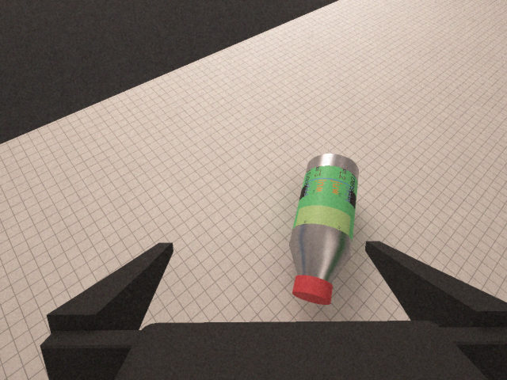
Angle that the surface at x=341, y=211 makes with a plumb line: 71 deg
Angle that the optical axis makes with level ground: 59 deg
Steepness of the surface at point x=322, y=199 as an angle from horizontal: 22 deg
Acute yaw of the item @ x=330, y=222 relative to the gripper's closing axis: 73 deg
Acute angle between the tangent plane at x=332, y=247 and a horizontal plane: 28 deg
